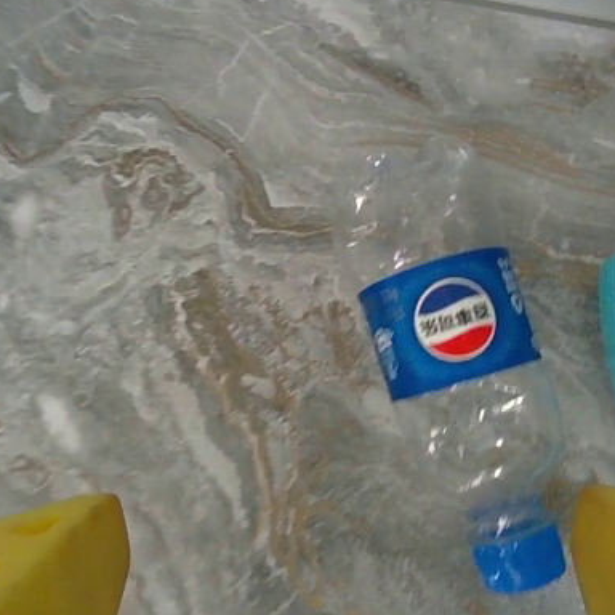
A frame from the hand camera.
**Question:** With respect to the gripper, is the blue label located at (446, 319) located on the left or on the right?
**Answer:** My answer: right.

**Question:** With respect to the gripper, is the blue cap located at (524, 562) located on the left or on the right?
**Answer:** My answer: right.

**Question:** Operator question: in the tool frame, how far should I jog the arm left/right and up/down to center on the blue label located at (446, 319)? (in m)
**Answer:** Move 0.033 m right and 0.026 m down.

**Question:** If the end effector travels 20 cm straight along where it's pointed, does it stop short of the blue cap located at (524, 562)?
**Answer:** no

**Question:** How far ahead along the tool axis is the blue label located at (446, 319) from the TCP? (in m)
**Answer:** Still 0.110 m.

